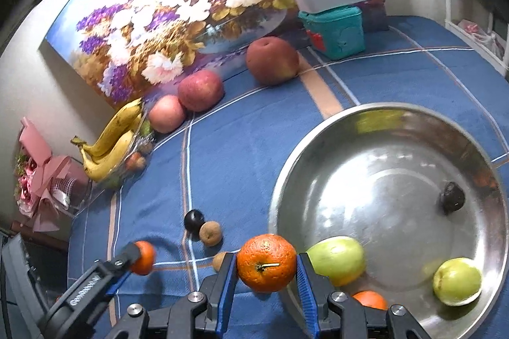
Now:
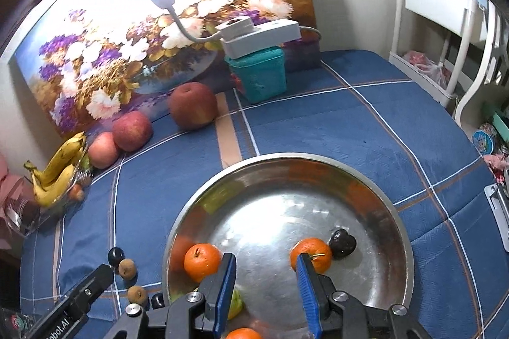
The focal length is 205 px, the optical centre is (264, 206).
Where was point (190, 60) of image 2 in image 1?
[258, 19]
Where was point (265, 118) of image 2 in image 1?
[354, 72]
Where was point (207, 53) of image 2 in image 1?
[276, 11]
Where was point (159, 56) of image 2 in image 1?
[223, 14]
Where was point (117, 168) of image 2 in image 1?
[186, 129]
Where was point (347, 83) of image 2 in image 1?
[420, 46]
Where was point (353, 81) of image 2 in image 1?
[424, 44]
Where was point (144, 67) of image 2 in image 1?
[208, 26]
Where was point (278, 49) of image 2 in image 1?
[355, 8]
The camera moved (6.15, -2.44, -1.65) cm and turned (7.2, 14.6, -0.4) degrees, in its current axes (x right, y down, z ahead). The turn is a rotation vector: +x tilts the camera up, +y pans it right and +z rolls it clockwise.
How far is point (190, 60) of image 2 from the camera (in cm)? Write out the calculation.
Match in image 1: (258, 19)
Lens distortion: too large to triangulate
Depth by eye ≈ 27.5 cm
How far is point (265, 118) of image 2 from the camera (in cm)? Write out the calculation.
Match in image 1: (354, 72)
Lens distortion: too large to triangulate
Depth by eye ≈ 28.1 cm
